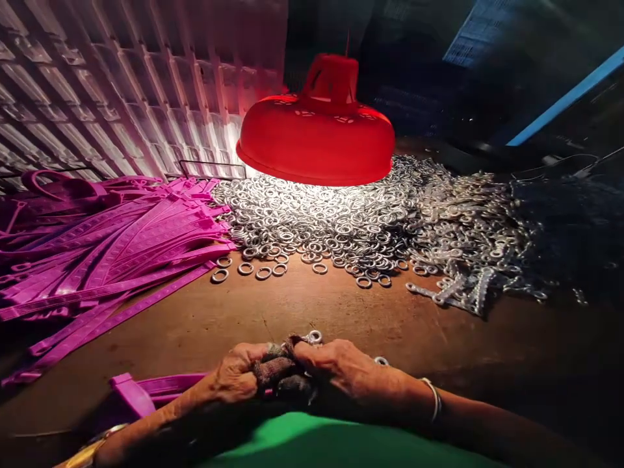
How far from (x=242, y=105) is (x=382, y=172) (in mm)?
310

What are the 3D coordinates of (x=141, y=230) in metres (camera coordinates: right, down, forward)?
(-0.284, -0.007, 0.334)

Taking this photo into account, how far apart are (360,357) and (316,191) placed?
43.1 centimetres

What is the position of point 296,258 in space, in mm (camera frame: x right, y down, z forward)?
(-33, 69, 424)

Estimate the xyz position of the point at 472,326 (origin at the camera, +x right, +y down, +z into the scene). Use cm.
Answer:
(29.9, 22.9, 37.8)

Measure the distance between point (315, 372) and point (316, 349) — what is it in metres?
0.025

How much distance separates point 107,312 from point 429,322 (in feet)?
1.749

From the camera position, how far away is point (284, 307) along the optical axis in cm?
35.2

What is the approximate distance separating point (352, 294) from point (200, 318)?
26.7 centimetres

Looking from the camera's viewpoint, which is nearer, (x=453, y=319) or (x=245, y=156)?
(x=245, y=156)

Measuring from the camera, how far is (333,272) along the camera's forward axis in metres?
0.414

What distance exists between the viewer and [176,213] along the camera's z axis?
1.294 ft

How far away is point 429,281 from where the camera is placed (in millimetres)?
438

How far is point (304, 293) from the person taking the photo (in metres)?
0.376

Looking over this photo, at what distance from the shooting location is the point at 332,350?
22.7cm

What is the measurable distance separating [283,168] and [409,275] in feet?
1.262

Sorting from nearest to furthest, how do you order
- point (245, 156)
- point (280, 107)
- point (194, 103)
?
point (280, 107) < point (245, 156) < point (194, 103)

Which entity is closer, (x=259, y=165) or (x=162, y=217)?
(x=259, y=165)

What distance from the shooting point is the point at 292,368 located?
0.726ft

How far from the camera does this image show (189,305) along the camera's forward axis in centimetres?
33.7

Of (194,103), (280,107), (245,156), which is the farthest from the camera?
(194,103)

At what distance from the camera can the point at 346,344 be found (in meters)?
0.247
